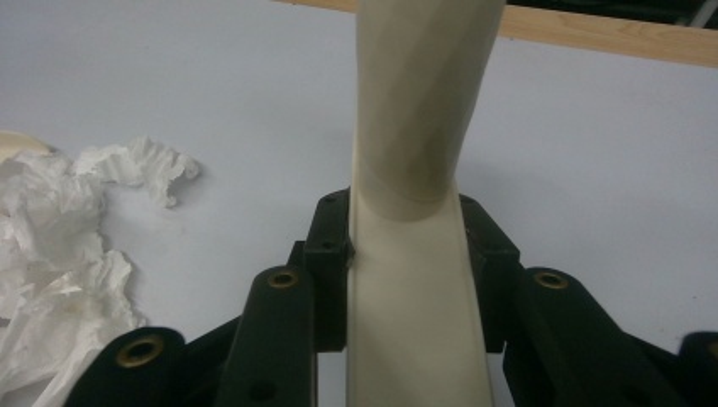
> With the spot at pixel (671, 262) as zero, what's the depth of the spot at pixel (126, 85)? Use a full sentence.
From the camera, the spot at pixel (126, 85) is more distant than the spot at pixel (671, 262) by 11.4 cm.
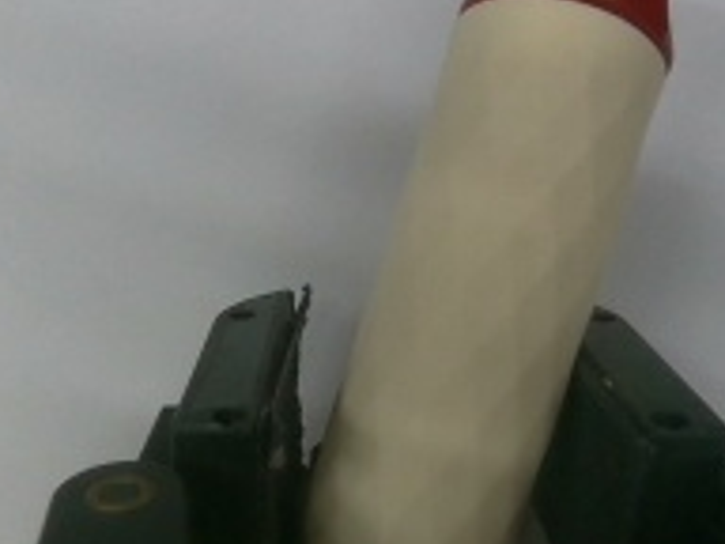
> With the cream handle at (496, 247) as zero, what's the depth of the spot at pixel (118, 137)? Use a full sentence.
From the camera, the spot at pixel (118, 137) is more distant than the cream handle at (496, 247) by 5.8 cm.
